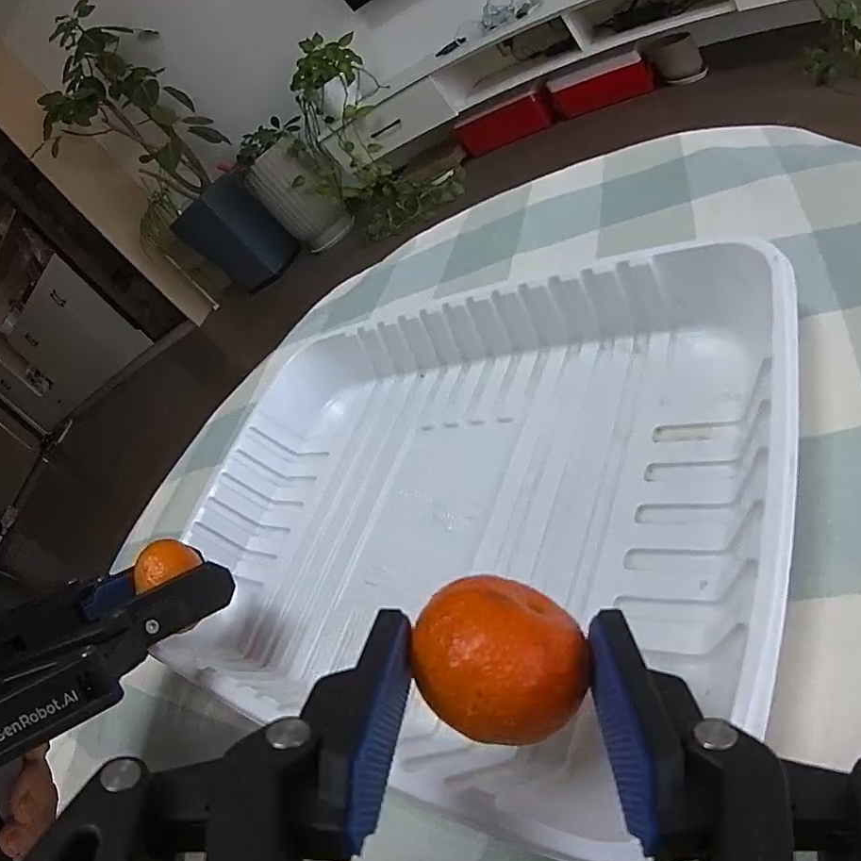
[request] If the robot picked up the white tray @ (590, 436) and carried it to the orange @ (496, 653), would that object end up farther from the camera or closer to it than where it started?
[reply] closer
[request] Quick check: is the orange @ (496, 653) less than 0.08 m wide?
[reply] Yes.
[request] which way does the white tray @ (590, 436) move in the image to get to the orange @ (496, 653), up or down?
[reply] down
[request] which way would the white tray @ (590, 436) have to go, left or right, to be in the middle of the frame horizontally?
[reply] left
